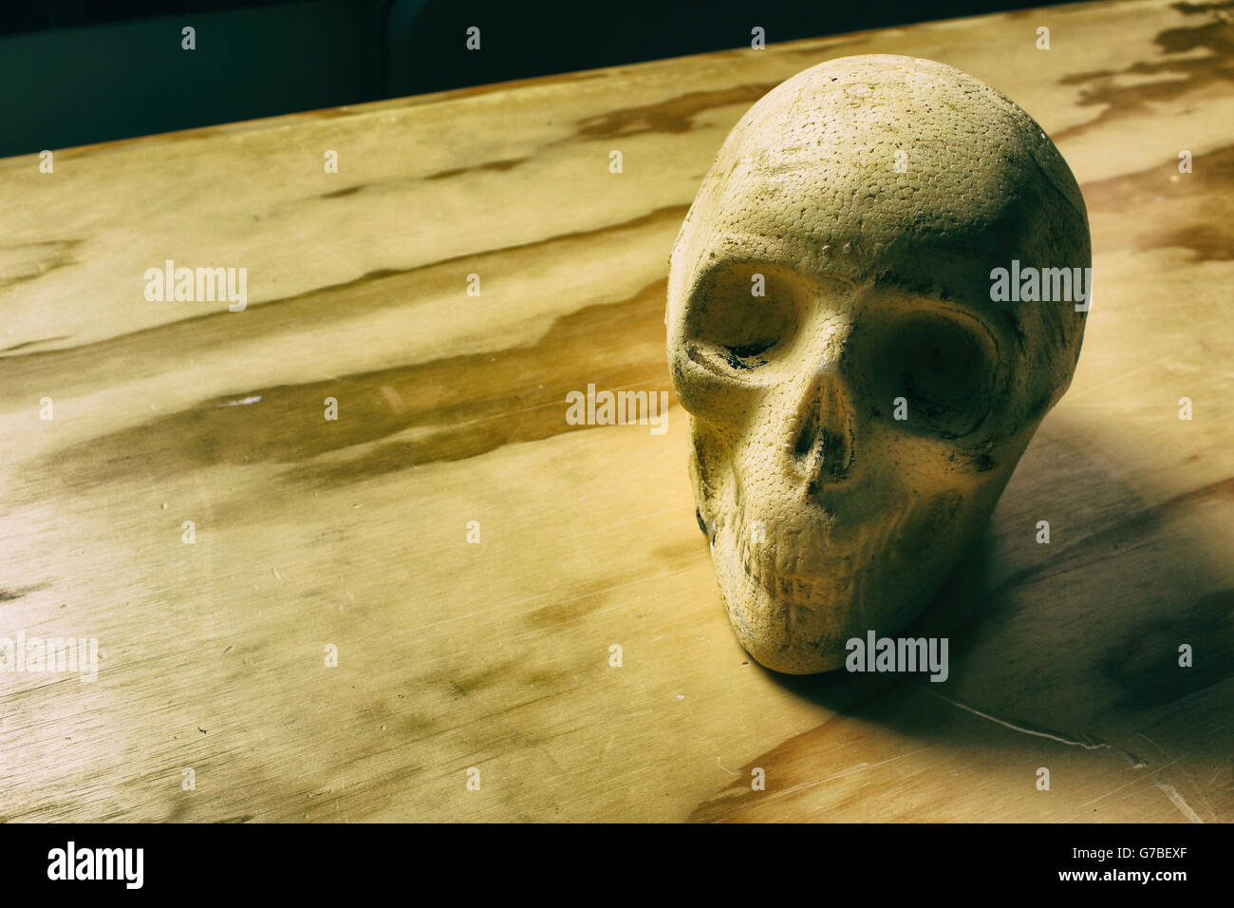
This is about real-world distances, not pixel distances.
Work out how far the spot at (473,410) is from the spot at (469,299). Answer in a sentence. The distance from the spot at (473,410) to the spot at (469,299) is 7.7 cm.
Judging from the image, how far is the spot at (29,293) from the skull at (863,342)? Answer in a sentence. Between the spot at (29,293) and the skull at (863,342), the distance is 35.9 cm.
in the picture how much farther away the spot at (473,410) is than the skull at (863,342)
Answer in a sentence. The depth of the spot at (473,410) minus the depth of the skull at (863,342) comes out to 15.0 cm.
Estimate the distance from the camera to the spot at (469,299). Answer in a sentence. The camera's distance to the spot at (469,299) comes out to 74.0 cm.
